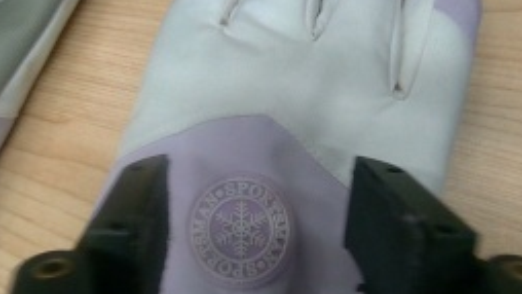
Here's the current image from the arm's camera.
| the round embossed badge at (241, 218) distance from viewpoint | 4.2 in |
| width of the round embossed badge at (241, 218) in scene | 1.0 in |
